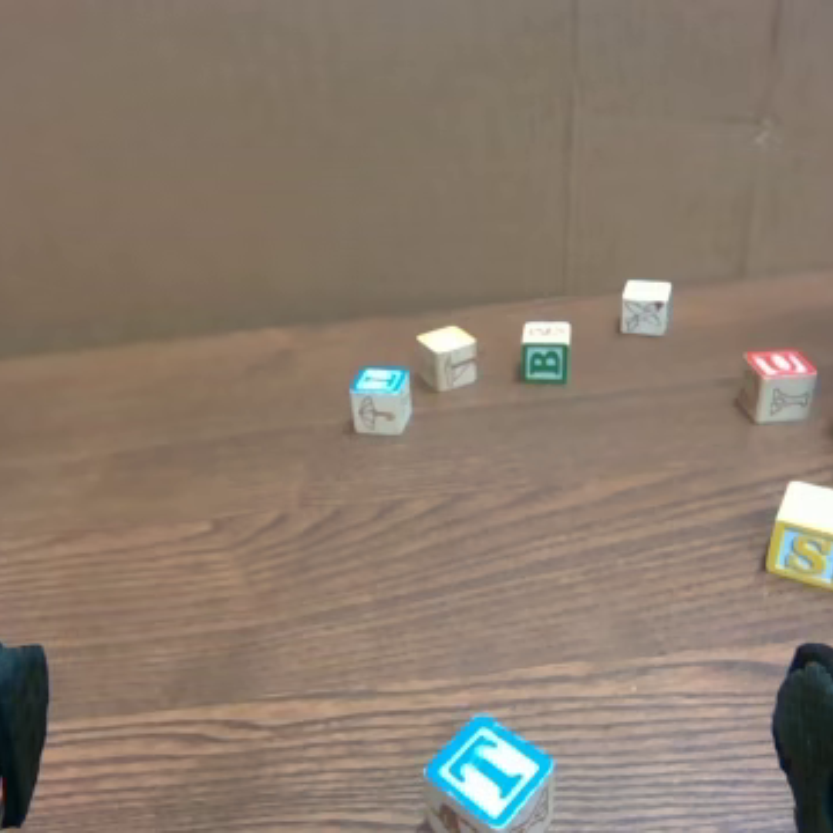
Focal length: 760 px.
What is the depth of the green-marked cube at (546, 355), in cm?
50.7
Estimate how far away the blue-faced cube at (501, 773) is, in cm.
23.1
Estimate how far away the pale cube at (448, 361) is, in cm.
51.5
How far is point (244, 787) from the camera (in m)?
0.267
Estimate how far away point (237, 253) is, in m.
0.622
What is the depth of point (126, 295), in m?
0.644
